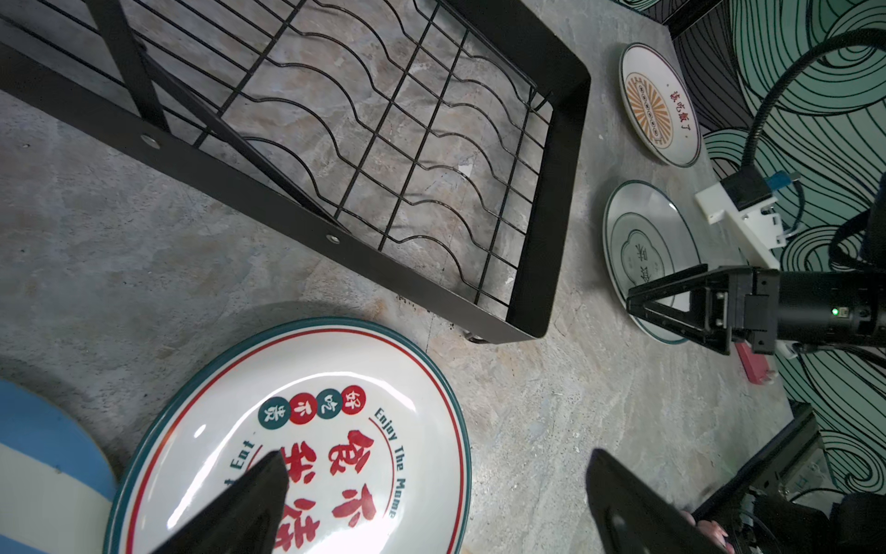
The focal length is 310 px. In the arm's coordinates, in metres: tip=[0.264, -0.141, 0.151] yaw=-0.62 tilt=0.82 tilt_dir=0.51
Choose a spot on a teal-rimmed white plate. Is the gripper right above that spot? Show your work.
Teal-rimmed white plate: at (327, 391)
Going straight down, the gripper lands at: (348, 412)
Offset right in the picture ≈ -0.014 m
Offset up in the picture ≈ 0.013 m
Picture right, in the arm's axes = (cos(yaw), sin(yaw)) = (cos(-0.62), sin(-0.62)) = (0.814, -0.581)
Picture up, in the arm's axes = (-sin(yaw), cos(yaw)) = (0.581, 0.814)
Move = offset right × picture right + offset up × picture up = -0.014 × (0.814, -0.581) + 0.013 × (0.581, 0.814) = (-0.004, 0.019) m
Goal = tip + move = (0.264, -0.141) + (-0.004, 0.019) = (0.260, -0.122) m
Distance to move = √((-0.004)² + 0.019²) = 0.019 m
Lined up (within 0.02 m)? 0.019 < 0.02, so yes
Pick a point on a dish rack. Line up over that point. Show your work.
Dish rack: at (383, 125)
Going straight down, the gripper lands at: (348, 412)
Offset right in the picture ≈ 0.011 m
Offset up in the picture ≈ 0.212 m
Picture right, in the arm's axes = (cos(yaw), sin(yaw)) = (cos(-0.62), sin(-0.62)) = (0.814, -0.581)
Picture up, in the arm's axes = (-sin(yaw), cos(yaw)) = (0.581, 0.814)
Move = offset right × picture right + offset up × picture up = 0.011 × (0.814, -0.581) + 0.212 × (0.581, 0.814) = (0.132, 0.166) m
Goal = tip + move = (0.264, -0.141) + (0.132, 0.166) = (0.396, 0.025) m
Distance to move = √(0.132² + 0.166²) = 0.212 m
Lined up already (within 0.02 m)? 0.212 ≥ 0.02, so no
